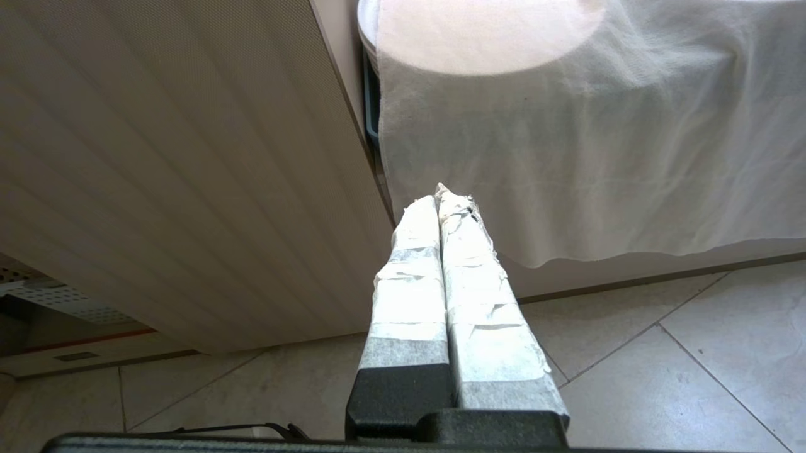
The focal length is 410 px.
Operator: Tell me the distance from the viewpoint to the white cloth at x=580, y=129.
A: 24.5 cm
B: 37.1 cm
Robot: B
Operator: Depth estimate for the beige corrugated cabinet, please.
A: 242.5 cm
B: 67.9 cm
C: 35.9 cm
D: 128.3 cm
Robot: C
